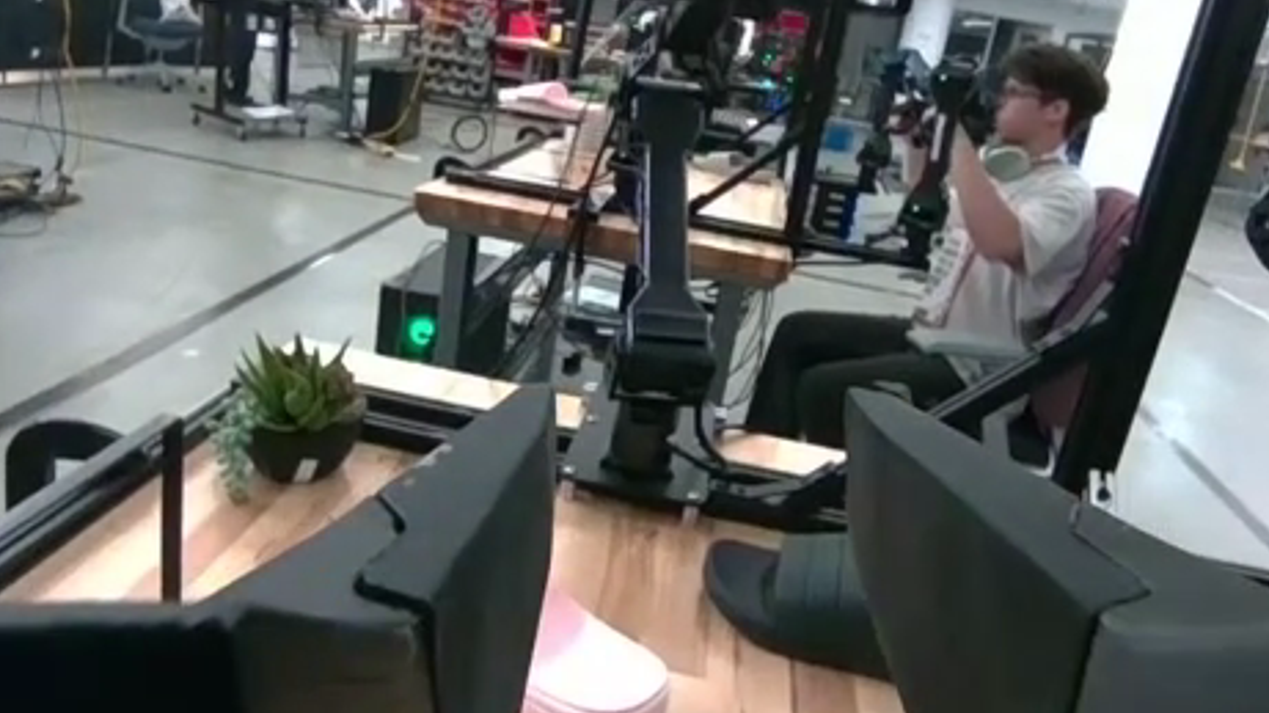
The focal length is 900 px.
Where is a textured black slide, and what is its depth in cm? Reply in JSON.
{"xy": [788, 598], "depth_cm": 62.8}
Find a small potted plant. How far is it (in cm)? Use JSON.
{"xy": [293, 419], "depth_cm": 70.2}
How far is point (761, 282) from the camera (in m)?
1.657
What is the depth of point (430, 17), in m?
5.406
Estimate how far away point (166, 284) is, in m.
3.474
